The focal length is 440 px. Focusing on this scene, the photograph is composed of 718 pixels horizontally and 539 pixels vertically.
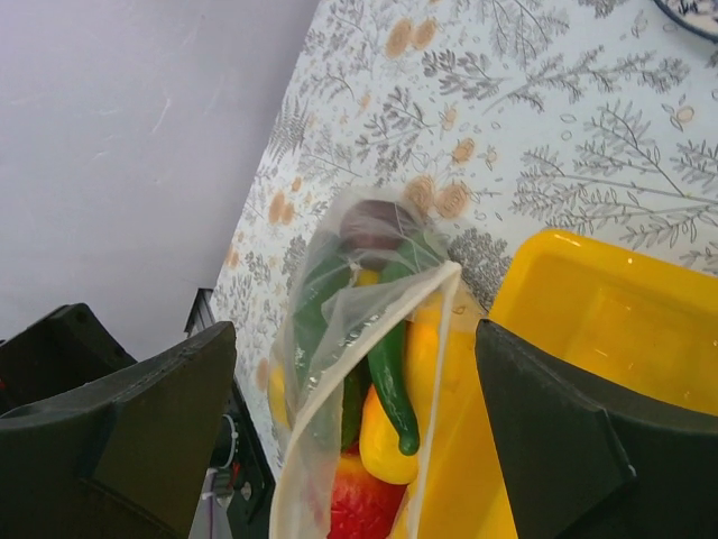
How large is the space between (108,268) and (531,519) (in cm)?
73.5

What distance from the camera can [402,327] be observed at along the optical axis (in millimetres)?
246

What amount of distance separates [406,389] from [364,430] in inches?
1.67

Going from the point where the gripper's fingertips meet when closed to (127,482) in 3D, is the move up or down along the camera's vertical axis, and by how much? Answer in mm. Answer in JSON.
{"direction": "down", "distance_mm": 19}

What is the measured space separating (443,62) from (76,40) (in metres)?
0.467

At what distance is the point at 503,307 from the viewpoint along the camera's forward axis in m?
0.211

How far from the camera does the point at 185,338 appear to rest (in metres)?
0.815

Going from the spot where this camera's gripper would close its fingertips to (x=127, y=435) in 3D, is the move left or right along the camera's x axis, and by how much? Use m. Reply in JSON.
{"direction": "left", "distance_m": 0.041}

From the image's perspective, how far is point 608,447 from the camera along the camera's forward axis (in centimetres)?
7.0

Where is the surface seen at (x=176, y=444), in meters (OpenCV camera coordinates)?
(-0.042, 0.039, 0.101)

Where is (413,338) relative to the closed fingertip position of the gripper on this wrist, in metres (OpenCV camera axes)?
(0.031, 0.016, 0.091)

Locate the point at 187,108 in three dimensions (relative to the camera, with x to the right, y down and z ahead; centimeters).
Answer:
(-24.7, -23.9, 63.1)

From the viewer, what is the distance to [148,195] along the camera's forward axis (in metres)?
0.665

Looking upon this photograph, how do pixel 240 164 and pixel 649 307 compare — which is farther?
pixel 240 164

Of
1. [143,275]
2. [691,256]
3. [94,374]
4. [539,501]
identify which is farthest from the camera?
[143,275]

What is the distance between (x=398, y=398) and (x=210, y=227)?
0.588 metres

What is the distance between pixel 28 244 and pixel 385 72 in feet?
1.821

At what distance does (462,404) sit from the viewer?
0.217 meters

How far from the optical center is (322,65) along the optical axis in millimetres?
563

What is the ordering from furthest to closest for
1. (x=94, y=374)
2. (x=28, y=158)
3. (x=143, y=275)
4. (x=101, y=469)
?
(x=143, y=275)
(x=28, y=158)
(x=94, y=374)
(x=101, y=469)

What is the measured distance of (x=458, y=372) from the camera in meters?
0.224

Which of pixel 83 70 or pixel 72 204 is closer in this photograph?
pixel 83 70

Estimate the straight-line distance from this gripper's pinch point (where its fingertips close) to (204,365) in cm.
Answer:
5.1

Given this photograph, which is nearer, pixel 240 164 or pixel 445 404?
pixel 445 404

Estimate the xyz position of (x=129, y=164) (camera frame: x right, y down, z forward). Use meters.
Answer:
(-0.332, -0.159, 0.633)

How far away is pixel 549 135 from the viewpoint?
0.914 feet
